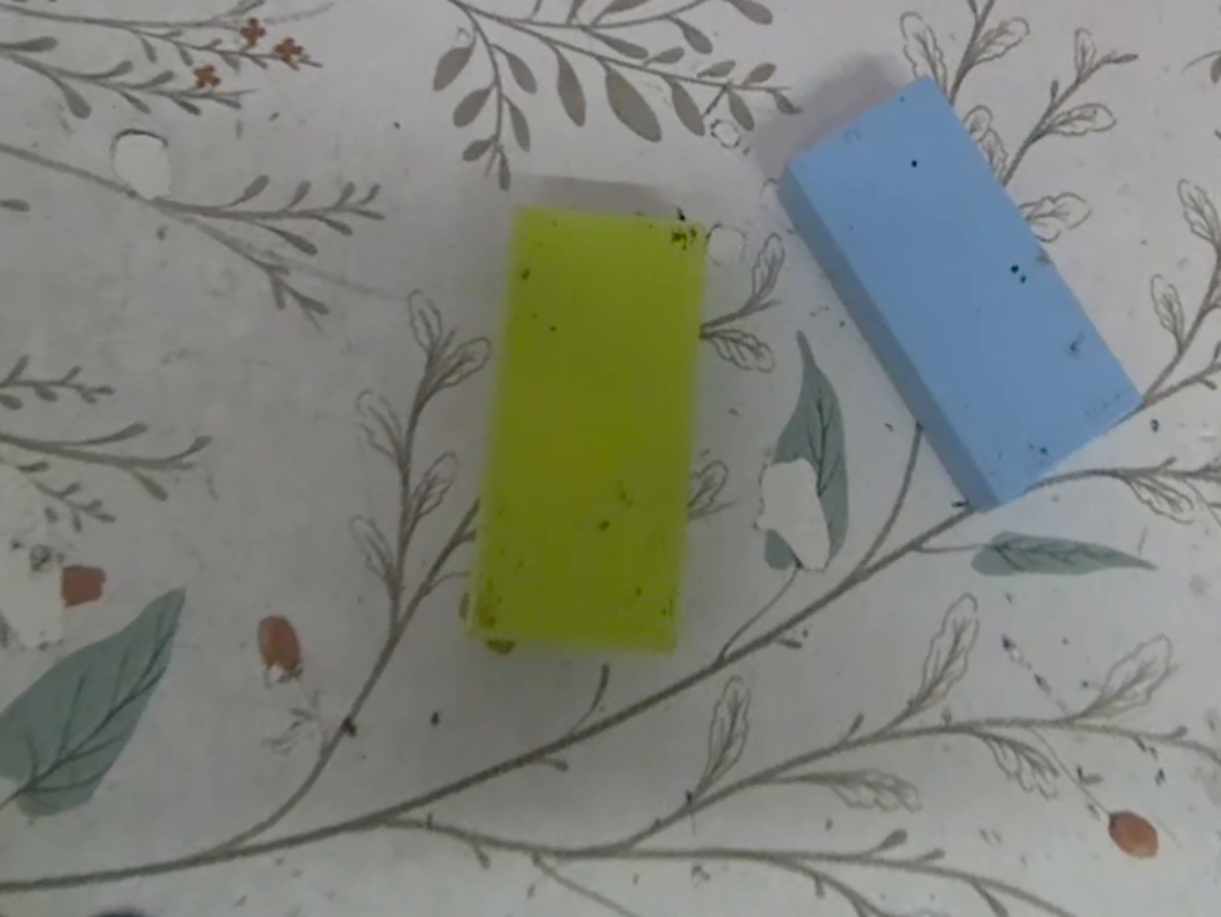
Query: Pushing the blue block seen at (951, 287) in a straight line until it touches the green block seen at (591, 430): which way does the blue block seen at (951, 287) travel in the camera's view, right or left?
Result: left
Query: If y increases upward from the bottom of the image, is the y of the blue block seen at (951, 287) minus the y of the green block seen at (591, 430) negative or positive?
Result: positive
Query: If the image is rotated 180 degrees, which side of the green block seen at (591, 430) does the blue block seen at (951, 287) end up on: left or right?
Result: left
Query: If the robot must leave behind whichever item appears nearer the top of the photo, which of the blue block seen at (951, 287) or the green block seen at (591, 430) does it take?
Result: the green block
